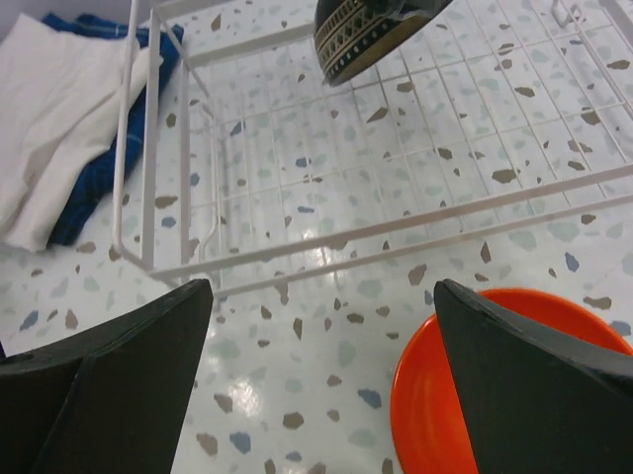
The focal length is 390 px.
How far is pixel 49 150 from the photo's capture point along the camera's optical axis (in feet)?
1.253

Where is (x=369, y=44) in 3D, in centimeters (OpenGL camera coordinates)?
(2.9, 12.6, -24.6)

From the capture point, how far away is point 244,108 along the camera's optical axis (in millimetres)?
426

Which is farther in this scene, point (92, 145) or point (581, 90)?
point (92, 145)

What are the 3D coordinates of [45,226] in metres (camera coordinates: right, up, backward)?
(-0.266, 0.016, -0.366)

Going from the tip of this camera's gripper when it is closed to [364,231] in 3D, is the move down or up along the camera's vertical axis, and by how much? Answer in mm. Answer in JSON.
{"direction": "up", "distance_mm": 25}

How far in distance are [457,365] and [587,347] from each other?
0.156 feet

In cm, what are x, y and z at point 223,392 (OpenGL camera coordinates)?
(-8.0, -11.8, -30.7)

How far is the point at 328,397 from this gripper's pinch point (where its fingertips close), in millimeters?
175

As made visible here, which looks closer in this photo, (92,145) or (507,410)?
(507,410)

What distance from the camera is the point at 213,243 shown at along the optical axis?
1.192ft

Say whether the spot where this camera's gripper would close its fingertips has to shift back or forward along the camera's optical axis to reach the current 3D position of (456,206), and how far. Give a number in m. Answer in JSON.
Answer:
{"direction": "forward", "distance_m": 0.077}

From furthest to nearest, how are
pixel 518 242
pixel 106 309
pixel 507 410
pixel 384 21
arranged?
pixel 106 309
pixel 518 242
pixel 384 21
pixel 507 410

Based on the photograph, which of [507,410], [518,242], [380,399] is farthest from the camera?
[518,242]

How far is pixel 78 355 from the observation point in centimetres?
7.6

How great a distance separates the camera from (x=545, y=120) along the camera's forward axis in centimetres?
36.1

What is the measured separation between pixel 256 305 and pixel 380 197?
0.478 ft

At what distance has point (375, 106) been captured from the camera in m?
0.399

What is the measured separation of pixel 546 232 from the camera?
319 mm

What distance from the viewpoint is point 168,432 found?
11.1 centimetres

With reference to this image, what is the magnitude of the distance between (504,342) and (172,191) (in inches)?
14.57

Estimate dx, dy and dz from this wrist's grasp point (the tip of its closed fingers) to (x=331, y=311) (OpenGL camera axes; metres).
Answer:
(0.008, -0.038, -0.170)

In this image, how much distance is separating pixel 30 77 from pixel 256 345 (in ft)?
1.312

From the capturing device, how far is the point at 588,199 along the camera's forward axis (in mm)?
324

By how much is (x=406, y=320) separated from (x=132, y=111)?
356 millimetres
